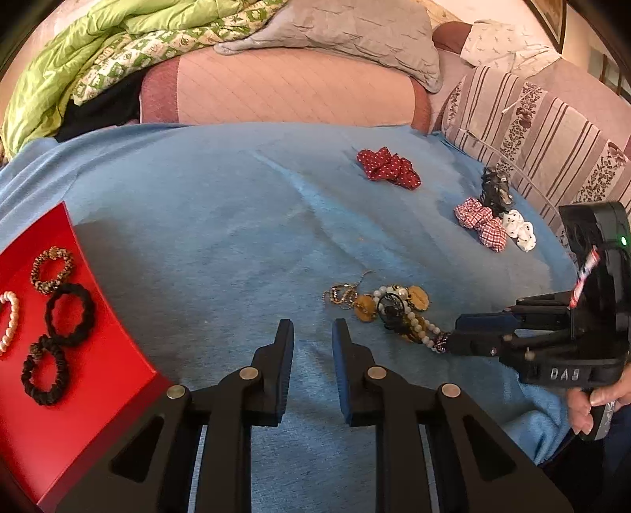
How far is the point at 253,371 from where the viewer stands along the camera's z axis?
8.0cm

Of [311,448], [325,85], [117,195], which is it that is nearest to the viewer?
[311,448]

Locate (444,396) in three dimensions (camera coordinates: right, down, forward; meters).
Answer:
(0.043, 0.043, 0.062)

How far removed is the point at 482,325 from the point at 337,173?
0.260 metres

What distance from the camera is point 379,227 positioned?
10.07 inches

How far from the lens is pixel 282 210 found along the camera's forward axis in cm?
24.5

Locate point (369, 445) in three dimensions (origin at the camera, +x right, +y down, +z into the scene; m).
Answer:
(0.034, 0.109, 0.112)

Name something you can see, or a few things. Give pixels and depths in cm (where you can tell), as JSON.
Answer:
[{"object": "leopard-print scrunchie", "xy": [52, 269]}, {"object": "white scrunchie", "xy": [519, 233], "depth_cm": 30.1}, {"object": "red tray", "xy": [75, 406]}, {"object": "blue blanket", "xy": [221, 221], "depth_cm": 21.8}, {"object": "checked scrunchie", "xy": [480, 227], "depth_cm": 27.9}, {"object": "pearl bracelet", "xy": [8, 321]}]

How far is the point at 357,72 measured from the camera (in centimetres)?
47.0

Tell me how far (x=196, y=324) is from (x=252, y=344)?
1.65 inches

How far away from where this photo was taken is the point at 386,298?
0.600ft

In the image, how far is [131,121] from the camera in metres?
0.382

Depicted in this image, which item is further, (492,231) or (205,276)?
(492,231)

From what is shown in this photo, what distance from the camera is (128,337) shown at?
0.317ft

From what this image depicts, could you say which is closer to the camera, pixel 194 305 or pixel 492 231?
pixel 194 305

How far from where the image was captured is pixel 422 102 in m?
0.573

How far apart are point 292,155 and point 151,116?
0.372 m

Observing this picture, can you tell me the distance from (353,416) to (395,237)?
21.3 centimetres
